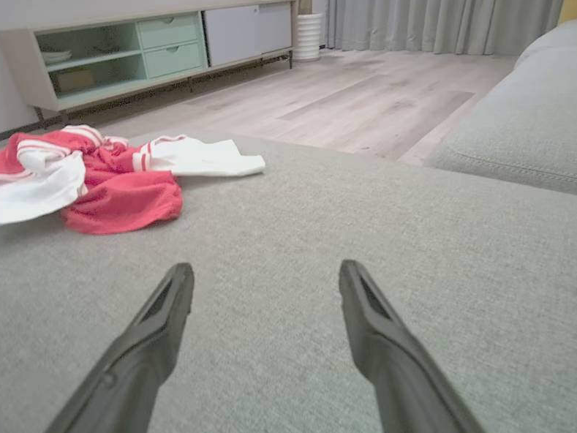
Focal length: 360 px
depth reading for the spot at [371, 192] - 34 cm
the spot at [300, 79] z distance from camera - 268 cm
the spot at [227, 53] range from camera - 245 cm
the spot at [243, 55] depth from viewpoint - 258 cm
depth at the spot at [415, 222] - 29 cm
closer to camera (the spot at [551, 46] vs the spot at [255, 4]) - the spot at [551, 46]
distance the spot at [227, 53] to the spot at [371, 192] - 242 cm
